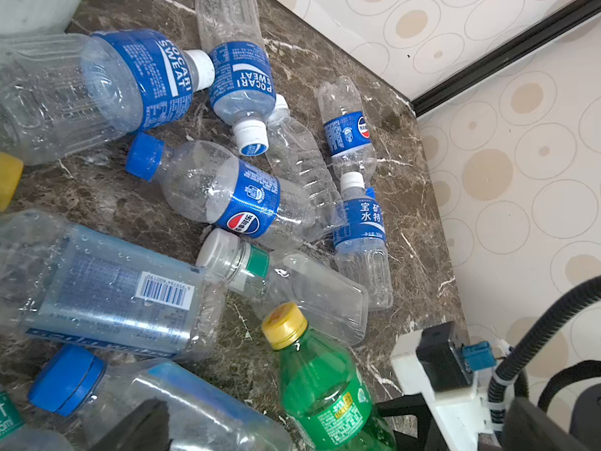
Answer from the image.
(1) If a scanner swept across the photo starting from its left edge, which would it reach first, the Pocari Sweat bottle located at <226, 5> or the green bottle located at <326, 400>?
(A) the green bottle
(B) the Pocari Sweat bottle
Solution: B
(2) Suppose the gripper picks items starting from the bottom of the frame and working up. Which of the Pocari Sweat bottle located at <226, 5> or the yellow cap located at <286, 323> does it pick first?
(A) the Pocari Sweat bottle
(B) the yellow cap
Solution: B
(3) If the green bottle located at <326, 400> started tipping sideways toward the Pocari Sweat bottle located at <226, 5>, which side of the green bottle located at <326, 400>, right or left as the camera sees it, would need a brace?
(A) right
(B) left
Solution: B
